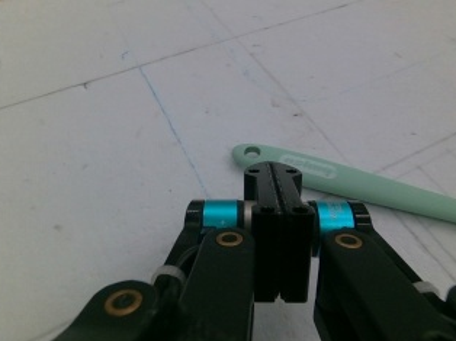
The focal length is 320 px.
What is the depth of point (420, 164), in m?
0.144
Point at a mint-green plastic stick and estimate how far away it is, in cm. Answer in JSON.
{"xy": [333, 177], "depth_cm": 13.0}
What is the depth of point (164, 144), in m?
0.153
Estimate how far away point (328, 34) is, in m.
0.206
